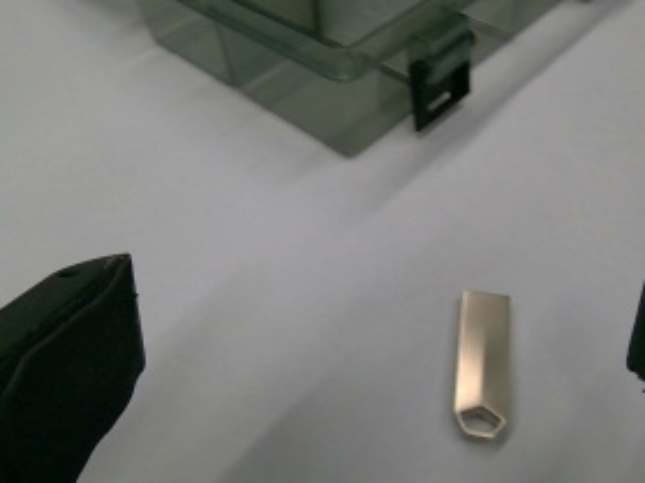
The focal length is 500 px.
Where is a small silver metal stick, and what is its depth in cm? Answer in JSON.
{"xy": [482, 366], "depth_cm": 12.0}
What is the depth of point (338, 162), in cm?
17.0
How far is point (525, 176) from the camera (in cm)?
16.0
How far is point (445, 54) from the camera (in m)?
0.158
